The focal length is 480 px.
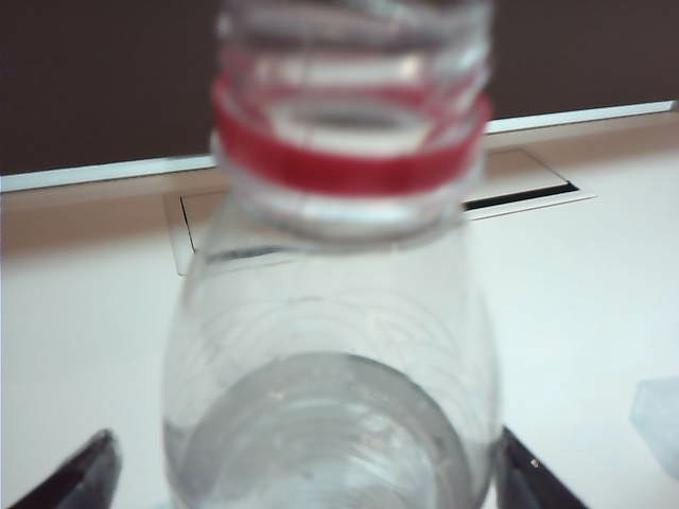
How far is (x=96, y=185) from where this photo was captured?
0.443 m

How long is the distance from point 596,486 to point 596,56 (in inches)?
19.62

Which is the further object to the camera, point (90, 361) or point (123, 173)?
point (123, 173)

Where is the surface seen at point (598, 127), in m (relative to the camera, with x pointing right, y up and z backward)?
(0.323, 0.165, -0.625)

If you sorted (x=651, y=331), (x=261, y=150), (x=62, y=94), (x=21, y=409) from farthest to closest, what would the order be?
1. (x=261, y=150)
2. (x=62, y=94)
3. (x=651, y=331)
4. (x=21, y=409)

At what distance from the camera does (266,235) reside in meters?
0.396

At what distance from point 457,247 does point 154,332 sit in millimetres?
240

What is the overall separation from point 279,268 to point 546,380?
197 millimetres

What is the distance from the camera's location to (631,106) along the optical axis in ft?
2.103

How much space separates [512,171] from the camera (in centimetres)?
51.6

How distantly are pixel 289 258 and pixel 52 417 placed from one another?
18.2 cm

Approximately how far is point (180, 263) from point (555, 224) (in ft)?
1.063

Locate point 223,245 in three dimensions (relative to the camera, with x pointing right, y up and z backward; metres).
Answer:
(-0.099, 0.008, -0.382)

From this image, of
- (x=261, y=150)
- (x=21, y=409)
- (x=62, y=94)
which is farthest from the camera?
(x=261, y=150)

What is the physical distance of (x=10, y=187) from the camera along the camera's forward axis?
1.376ft

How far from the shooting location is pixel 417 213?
0.439 m

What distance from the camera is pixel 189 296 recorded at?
0.335 meters

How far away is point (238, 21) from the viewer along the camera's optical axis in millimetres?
394

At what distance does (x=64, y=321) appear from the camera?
310 millimetres

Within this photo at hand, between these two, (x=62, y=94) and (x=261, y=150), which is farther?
(x=261, y=150)

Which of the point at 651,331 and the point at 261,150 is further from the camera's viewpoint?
the point at 261,150

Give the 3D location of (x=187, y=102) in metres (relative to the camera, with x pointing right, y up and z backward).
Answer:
(-0.141, 0.134, -0.423)

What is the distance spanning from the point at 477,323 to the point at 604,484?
0.385ft
